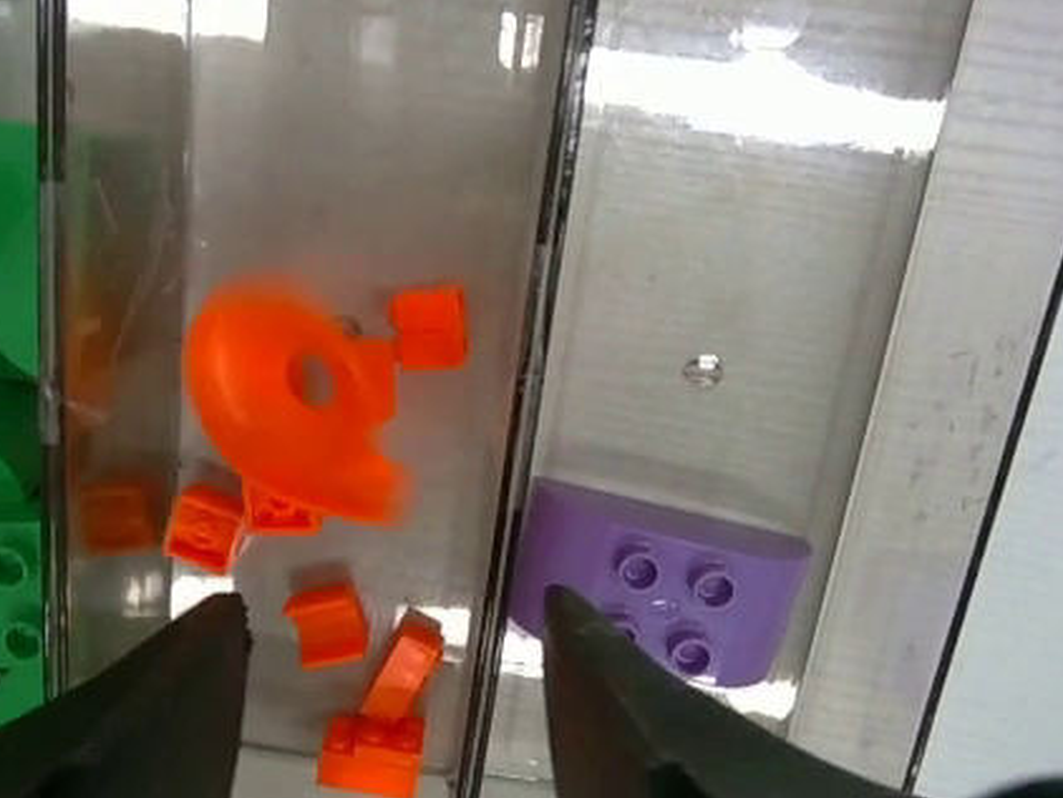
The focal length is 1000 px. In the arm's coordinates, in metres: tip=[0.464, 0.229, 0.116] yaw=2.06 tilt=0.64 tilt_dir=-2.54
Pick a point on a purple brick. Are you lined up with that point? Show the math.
Purple brick: pixel (701, 587)
Going straight down, the gripper lands at: (437, 482)
Offset right in the image ≈ 0.056 m
Offset up in the image ≈ -0.018 m
Image right, in the arm's axes = (cos(yaw), sin(yaw)) = (cos(2.06), sin(2.06)) = (-0.470, 0.883)
Image up, in the arm's axes = (-sin(yaw), cos(yaw)) = (-0.883, -0.470)
Move = offset right × image right + offset up × image up = 0.056 × (-0.470, 0.883) + (-0.018) × (-0.883, -0.470) = (-0.010, 0.058) m
Goal = tip + move = (0.464, 0.229) + (-0.010, 0.058) = (0.454, 0.287) m
Distance to move = √((-0.010)² + 0.058²) = 0.059 m
Lined up (within 0.02 m)? 0.059 ≥ 0.02, so no
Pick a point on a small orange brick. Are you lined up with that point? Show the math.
Small orange brick: pixel (207, 519)
Going straight down, the gripper lands at: (437, 482)
Offset right in the image ≈ -0.051 m
Offset up in the image ≈ -0.007 m
Image right, in the arm's axes = (cos(yaw), sin(yaw)) = (cos(2.06), sin(2.06)) = (-0.470, 0.883)
Image up, in the arm's axes = (-sin(yaw), cos(yaw)) = (-0.883, -0.470)
Move = offset right × image right + offset up × image up = -0.051 × (-0.470, 0.883) + (-0.007) × (-0.883, -0.470) = (0.030, -0.042) m
Goal = tip + move = (0.464, 0.229) + (0.030, -0.042) = (0.494, 0.187) m
Distance to move = √(0.030² + (-0.042)²) = 0.052 m
Lined up (within 0.02 m)? 0.052 ≥ 0.02, so no
